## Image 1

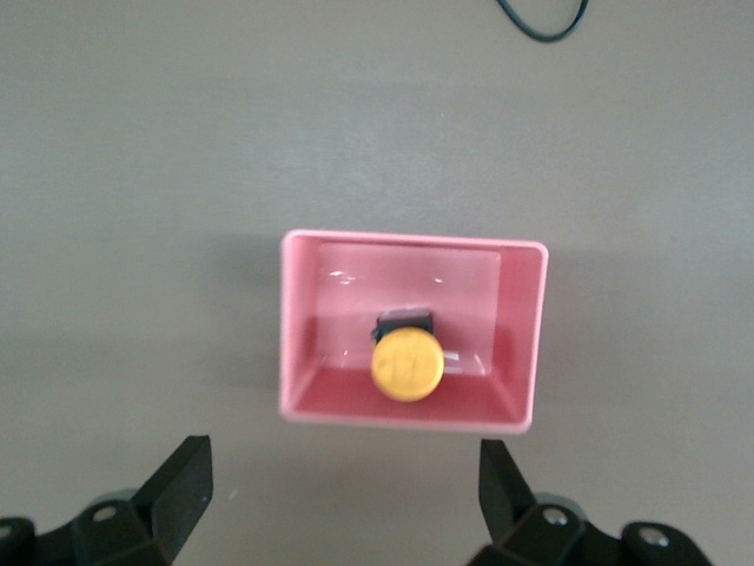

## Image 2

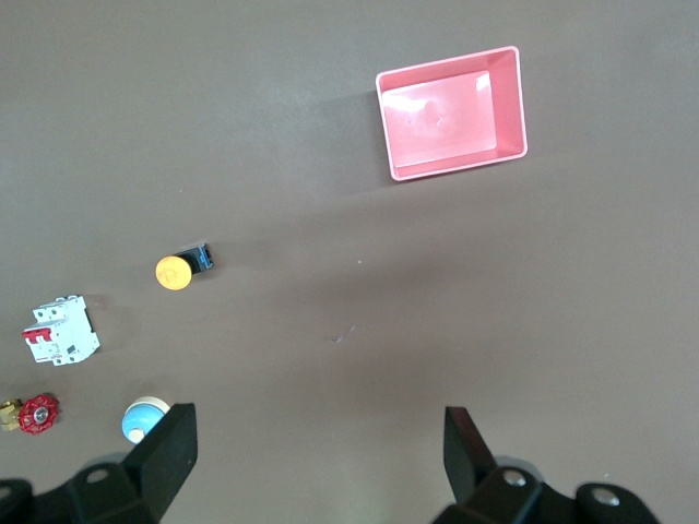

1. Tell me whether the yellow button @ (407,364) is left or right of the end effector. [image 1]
right
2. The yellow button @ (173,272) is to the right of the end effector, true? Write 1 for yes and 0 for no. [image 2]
0
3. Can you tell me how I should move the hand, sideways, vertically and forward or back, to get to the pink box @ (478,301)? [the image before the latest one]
right: 0.081 m, then up: 0.030 m, then forward: 0.160 m
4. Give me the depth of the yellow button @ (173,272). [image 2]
0.465 m
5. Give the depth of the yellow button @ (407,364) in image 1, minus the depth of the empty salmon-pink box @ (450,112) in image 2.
-0.251 m
